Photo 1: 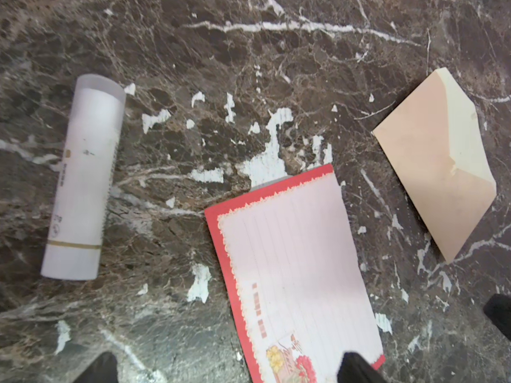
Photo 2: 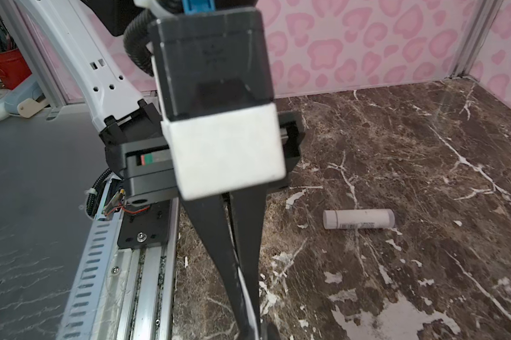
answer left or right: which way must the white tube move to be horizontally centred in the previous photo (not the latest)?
right

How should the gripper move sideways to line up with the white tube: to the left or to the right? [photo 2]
right

